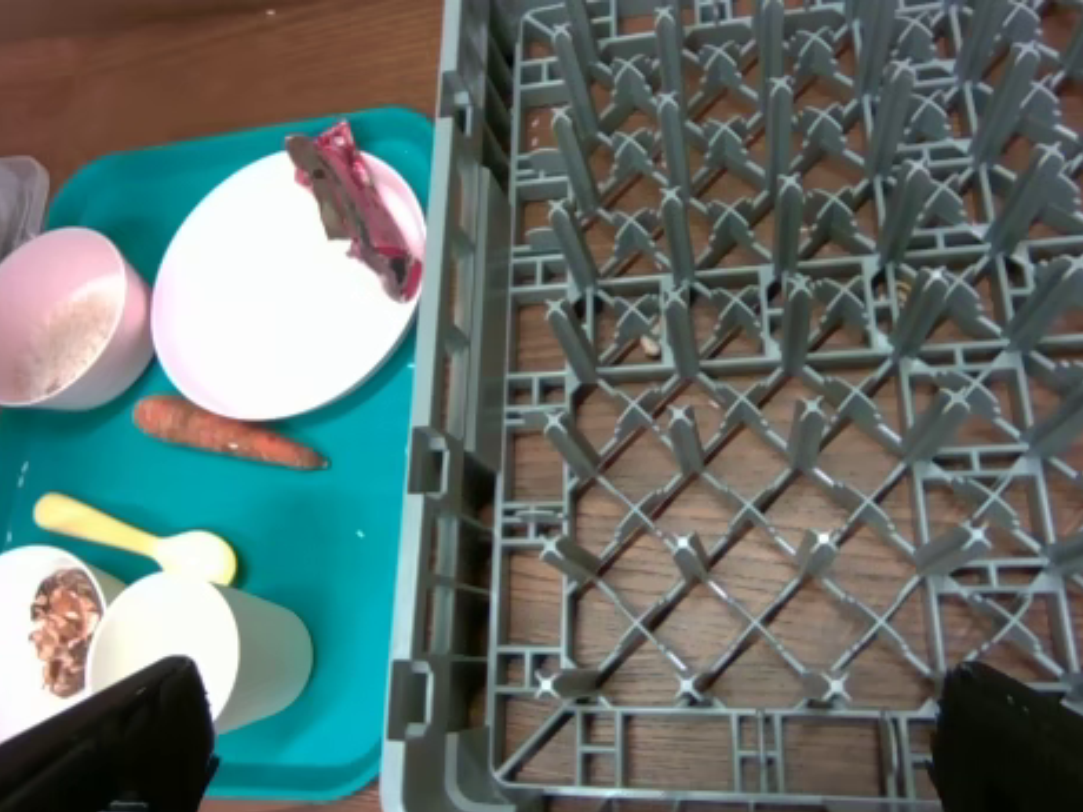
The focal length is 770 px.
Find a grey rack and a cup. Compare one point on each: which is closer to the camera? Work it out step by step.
Grey rack: at (876, 295), depth ≈ 39.2 cm
Cup: at (177, 615), depth ≈ 34.3 cm
Comparison: 34.3 < 39.2
Closer to the camera: cup
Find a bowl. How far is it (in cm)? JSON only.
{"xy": [55, 344], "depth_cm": 49.8}
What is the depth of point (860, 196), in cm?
40.5
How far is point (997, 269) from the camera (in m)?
0.376
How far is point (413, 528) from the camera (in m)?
0.311
